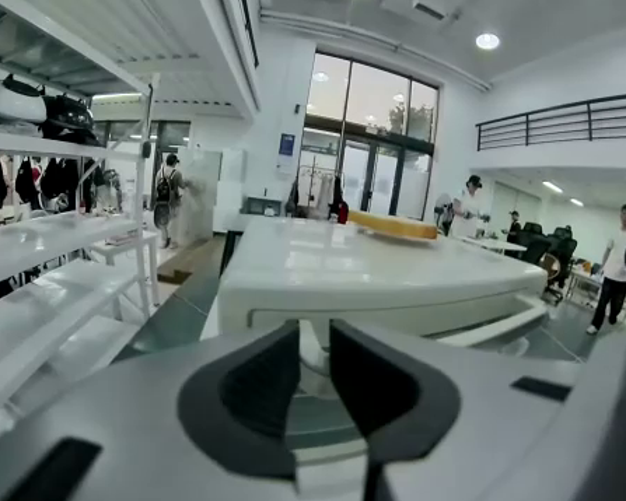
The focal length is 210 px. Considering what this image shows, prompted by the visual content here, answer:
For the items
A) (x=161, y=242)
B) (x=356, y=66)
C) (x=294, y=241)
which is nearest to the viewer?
(x=294, y=241)

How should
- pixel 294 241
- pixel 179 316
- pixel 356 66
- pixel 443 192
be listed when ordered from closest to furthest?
pixel 294 241 → pixel 179 316 → pixel 356 66 → pixel 443 192

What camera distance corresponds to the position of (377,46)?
11.168ft

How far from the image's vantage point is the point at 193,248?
322.2cm

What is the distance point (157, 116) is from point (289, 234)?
16.865 ft

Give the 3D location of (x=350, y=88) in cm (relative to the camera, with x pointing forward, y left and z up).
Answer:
(395.3, -88.1, 371.6)

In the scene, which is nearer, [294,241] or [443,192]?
[294,241]

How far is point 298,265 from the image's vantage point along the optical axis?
0.164 meters

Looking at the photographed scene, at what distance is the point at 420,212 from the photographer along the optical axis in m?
5.129

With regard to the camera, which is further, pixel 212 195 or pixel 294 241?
pixel 212 195

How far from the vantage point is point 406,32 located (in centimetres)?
299.1

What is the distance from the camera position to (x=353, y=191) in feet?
15.583

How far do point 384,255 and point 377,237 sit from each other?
3.79 inches

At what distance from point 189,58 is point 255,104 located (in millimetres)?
1731

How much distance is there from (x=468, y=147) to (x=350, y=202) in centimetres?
372.3

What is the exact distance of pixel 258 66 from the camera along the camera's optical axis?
3.340 m

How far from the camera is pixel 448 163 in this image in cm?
458.0

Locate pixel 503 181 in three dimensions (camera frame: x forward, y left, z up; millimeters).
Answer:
(4663, -5605, 1836)

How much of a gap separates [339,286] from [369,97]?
5490 mm

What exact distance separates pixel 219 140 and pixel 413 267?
460.6cm

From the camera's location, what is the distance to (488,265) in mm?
218

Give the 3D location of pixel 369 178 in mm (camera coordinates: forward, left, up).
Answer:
(4711, -1344, 1703)
